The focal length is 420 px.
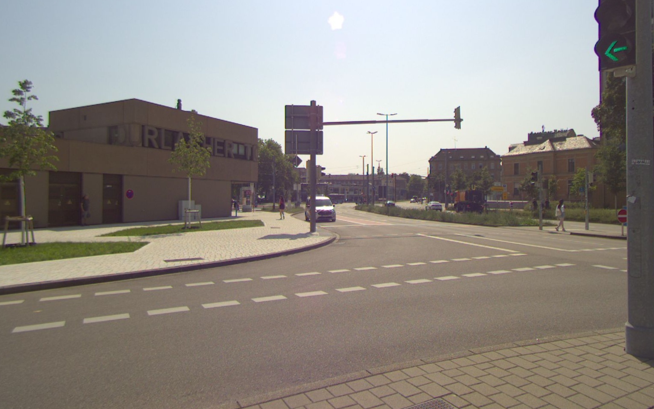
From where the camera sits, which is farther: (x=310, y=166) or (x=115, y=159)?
(x=115, y=159)

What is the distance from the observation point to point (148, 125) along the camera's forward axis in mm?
27706

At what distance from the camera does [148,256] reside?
34.8 feet

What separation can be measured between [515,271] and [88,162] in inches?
932

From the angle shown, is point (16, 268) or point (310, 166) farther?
point (310, 166)

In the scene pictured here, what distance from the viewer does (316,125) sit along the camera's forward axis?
829 inches

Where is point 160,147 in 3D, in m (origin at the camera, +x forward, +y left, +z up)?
(28.50, 11.20, 3.73)

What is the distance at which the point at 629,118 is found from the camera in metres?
36.2

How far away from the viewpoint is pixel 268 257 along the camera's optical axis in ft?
34.8

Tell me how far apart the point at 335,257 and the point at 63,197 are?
19470mm

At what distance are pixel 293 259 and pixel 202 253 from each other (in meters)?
2.52

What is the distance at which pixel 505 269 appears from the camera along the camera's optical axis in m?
8.47

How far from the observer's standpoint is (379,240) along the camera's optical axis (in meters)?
14.3

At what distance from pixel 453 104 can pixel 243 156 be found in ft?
64.4

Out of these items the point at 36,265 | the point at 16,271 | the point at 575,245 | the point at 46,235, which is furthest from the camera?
the point at 46,235

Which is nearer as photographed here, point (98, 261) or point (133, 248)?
point (98, 261)

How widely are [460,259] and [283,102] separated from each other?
13708 mm

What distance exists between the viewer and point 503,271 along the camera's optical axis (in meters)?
8.15

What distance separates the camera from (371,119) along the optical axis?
21309mm

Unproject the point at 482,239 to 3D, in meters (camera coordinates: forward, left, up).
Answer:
(14.39, -5.32, -1.13)

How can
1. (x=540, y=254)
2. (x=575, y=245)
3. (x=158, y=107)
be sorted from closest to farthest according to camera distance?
1. (x=540, y=254)
2. (x=575, y=245)
3. (x=158, y=107)

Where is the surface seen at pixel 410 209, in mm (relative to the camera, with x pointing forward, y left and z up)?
(39098, -7800, -466)

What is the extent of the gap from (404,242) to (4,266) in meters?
10.3
